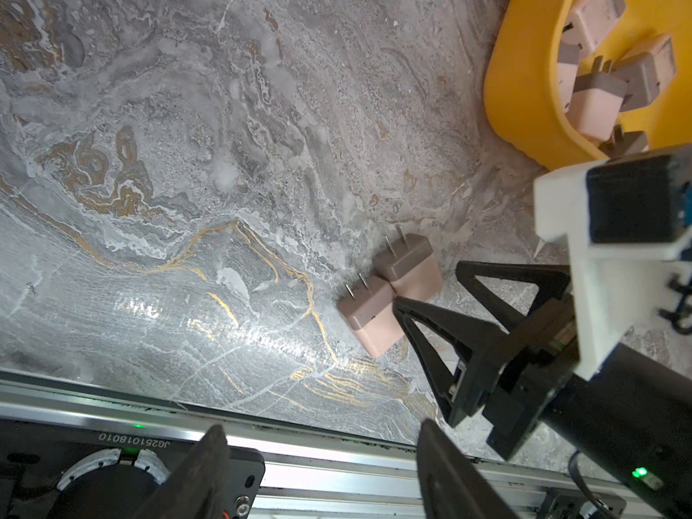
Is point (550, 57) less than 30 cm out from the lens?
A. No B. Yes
B
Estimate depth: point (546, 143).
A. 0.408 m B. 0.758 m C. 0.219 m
C
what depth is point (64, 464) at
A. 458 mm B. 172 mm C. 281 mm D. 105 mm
B
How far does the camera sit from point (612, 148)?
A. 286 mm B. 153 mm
A
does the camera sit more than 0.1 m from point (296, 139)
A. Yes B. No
A
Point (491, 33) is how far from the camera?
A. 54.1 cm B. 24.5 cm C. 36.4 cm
B
